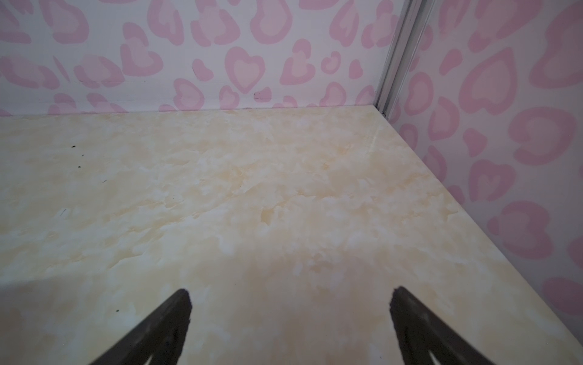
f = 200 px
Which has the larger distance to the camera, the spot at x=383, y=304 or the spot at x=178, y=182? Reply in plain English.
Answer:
Looks like the spot at x=178, y=182.
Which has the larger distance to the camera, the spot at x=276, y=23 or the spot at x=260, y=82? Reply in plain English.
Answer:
Looks like the spot at x=260, y=82.
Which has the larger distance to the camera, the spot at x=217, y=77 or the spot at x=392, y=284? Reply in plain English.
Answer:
Looks like the spot at x=217, y=77.
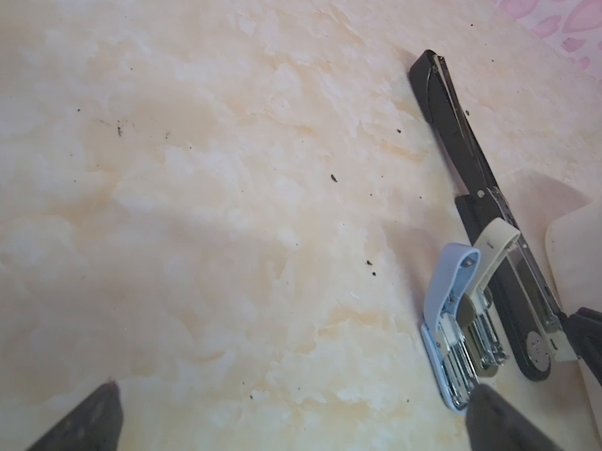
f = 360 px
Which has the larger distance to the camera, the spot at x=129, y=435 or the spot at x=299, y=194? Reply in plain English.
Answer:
Looks like the spot at x=299, y=194.
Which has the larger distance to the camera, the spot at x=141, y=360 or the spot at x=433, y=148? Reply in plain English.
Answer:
Looks like the spot at x=433, y=148.
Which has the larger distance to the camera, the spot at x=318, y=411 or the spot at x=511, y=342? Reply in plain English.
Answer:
Looks like the spot at x=511, y=342.
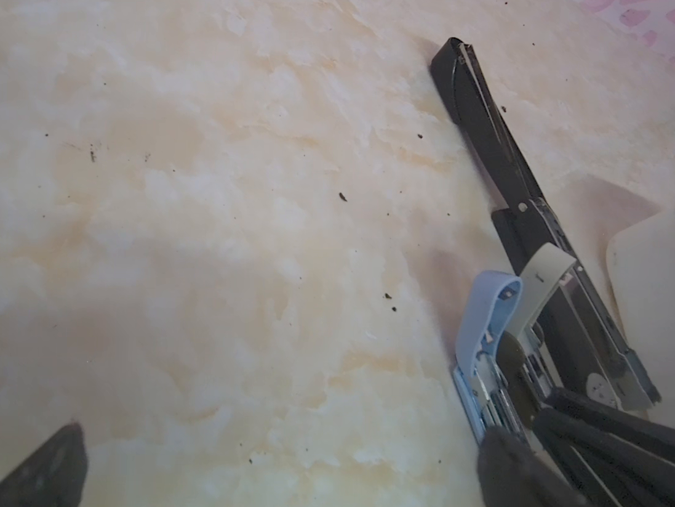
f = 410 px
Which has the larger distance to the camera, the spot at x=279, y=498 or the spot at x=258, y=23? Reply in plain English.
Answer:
Looks like the spot at x=258, y=23.
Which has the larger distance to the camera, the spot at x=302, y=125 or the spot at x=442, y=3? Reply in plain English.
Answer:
Looks like the spot at x=442, y=3.
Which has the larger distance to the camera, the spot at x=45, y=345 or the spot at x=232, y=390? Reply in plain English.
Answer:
Looks like the spot at x=232, y=390.
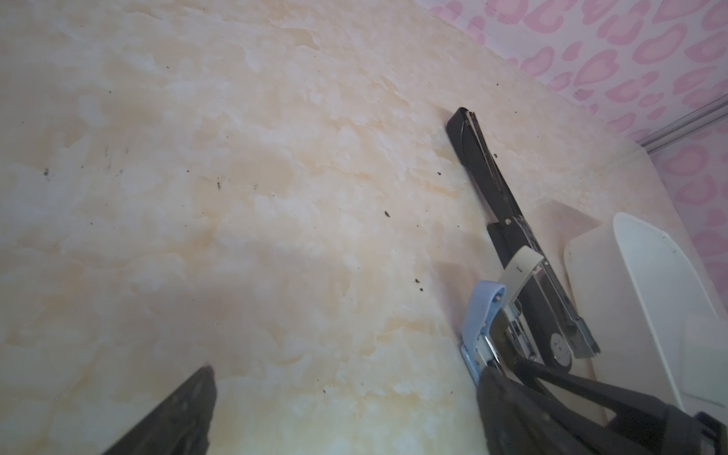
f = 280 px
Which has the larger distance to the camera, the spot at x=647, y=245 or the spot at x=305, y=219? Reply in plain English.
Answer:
Looks like the spot at x=647, y=245.
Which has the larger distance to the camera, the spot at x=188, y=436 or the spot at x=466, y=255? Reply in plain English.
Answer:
Looks like the spot at x=466, y=255.
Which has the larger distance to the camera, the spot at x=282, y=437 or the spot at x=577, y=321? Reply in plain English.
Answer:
Looks like the spot at x=577, y=321.
